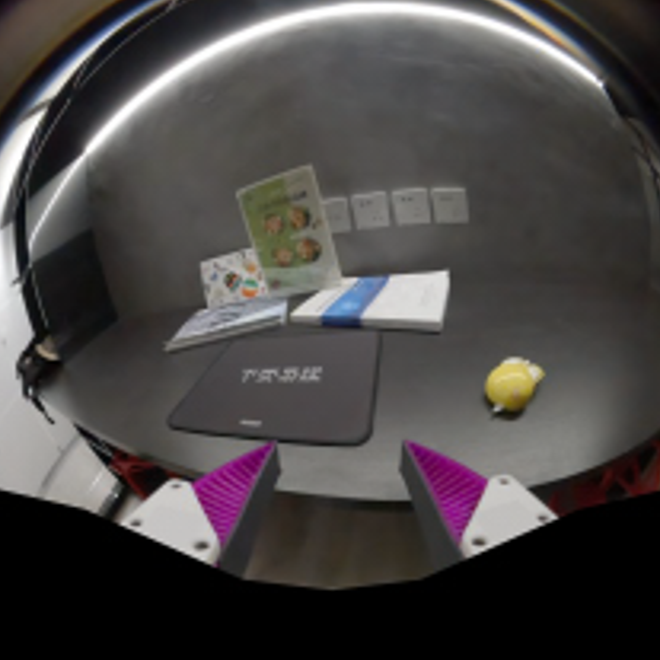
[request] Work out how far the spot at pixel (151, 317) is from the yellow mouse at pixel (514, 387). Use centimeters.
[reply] 111.2
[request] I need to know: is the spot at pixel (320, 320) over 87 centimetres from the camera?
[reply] no
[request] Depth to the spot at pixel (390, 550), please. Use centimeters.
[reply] 81.8
